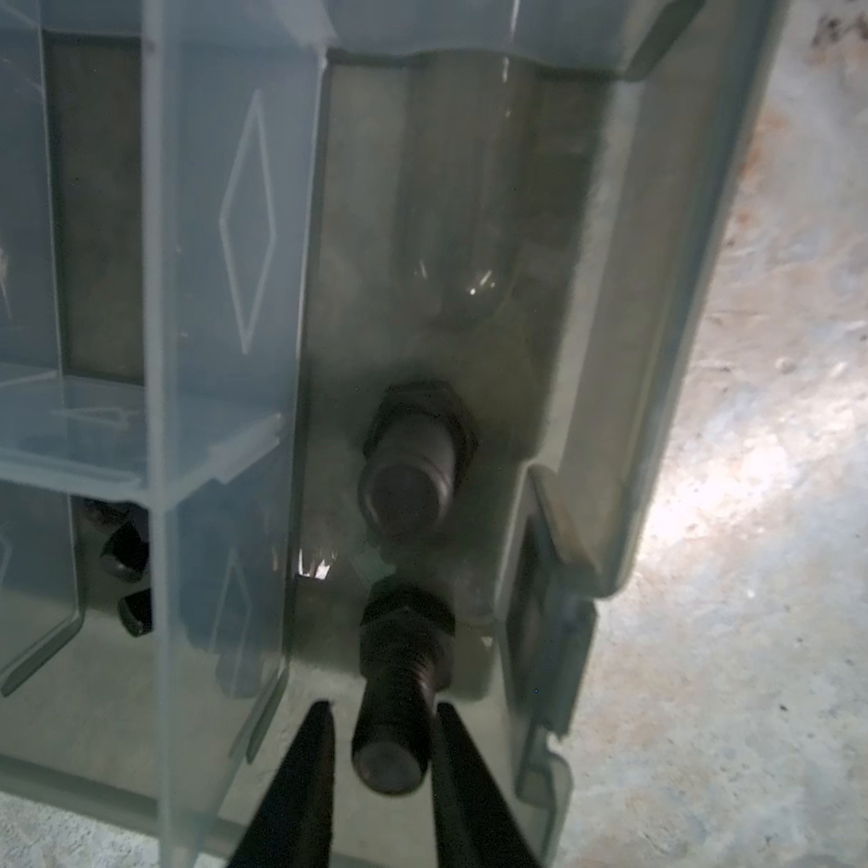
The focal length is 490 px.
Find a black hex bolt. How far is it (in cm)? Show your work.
Position in the image: (407, 619)
Edges: (395, 794), (411, 586)
Apparent size = √((411 - 395)² + (794 - 586)²) = 209 px
Real size ≈ 4.5 cm
Distance = focal length · real size / apparent size = 490 · 4.5 / 209 = 10.6 cm
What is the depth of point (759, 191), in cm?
10.0
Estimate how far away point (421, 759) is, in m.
0.09
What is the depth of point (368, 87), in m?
0.10
